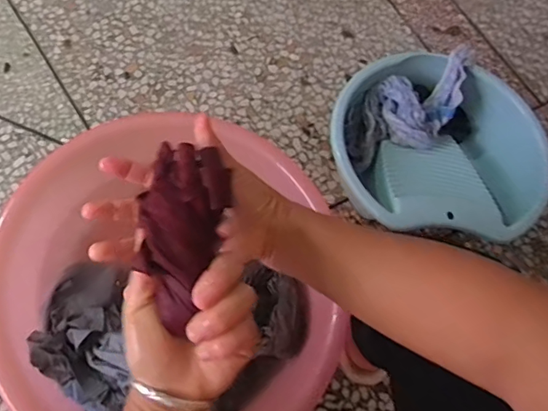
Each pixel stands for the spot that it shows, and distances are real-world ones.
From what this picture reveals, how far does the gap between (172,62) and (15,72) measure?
31.9 cm

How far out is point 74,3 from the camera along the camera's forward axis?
97.4 cm

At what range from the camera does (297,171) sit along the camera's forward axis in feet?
2.405

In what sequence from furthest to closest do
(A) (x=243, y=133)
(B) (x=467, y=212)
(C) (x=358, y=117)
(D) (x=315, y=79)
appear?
1. (D) (x=315, y=79)
2. (C) (x=358, y=117)
3. (B) (x=467, y=212)
4. (A) (x=243, y=133)

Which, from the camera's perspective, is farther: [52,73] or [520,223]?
[52,73]

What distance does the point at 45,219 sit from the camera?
700 millimetres

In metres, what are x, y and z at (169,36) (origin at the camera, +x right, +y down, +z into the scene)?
(-0.223, -0.360, 0.981)

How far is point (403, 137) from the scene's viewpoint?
882 millimetres

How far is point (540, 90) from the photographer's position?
41.46 inches

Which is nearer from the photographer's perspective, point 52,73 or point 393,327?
point 393,327

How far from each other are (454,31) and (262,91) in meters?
0.446

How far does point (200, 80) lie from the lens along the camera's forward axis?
95.5 centimetres

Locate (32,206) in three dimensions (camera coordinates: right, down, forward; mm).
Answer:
(-358, 2, 675)

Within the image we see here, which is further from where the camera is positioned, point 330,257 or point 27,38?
point 27,38

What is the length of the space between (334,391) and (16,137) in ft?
2.347

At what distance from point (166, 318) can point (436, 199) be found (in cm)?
60.1

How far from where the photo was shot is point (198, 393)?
32.8 centimetres

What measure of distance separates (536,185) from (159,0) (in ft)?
2.647

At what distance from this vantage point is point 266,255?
416mm

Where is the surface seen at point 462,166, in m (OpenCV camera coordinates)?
(0.325, -0.072, 0.903)

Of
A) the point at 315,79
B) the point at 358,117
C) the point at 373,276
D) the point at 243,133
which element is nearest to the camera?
the point at 373,276

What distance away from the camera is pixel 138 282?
324 mm

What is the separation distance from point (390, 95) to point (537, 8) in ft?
1.600
